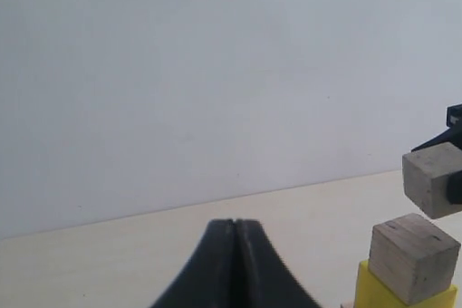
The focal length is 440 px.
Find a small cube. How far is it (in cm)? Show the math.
Location: (429, 167)
Edge pixels: (432, 147), (451, 213)
Size in the image = √((451 - 432)² + (213 - 147)²) = 69 px
Real size ≈ 4.7 cm
Depth = focal length · real size / size in the image = 440 · 4.7 / 69 = 30.0 cm
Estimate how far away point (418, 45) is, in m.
0.724
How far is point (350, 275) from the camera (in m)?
0.588
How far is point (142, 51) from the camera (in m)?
0.595
